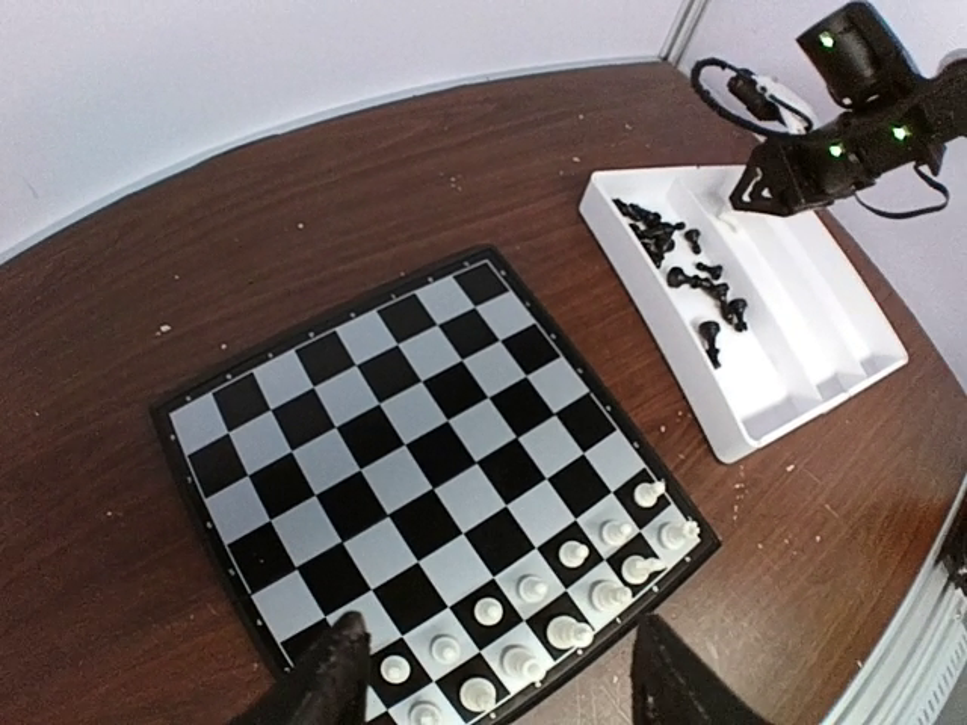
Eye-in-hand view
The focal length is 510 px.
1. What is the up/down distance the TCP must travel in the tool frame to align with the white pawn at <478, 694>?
17.6 centimeters down.
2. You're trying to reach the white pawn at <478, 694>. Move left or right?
Left.
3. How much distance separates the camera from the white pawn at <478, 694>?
24.6 centimeters.
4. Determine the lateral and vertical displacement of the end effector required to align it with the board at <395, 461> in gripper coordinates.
6.5 centimeters left / 8.4 centimeters down.
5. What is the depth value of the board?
30.1 centimeters.
